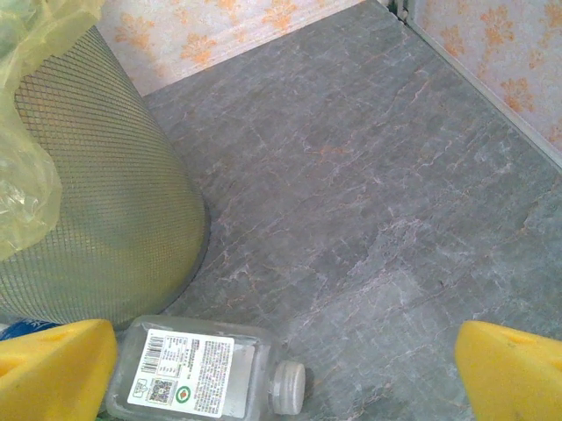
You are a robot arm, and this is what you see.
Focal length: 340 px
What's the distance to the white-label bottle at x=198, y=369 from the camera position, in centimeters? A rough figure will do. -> I'd estimate 28 centimeters.
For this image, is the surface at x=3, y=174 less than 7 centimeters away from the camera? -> no
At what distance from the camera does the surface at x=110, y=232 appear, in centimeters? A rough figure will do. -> I'd estimate 26 centimeters.
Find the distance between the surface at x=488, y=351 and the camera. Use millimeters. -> It's roughly 80 millimeters from the lens.
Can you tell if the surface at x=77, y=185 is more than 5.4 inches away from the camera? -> yes
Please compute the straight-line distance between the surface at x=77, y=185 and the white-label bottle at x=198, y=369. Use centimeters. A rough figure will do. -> roughly 17 centimeters
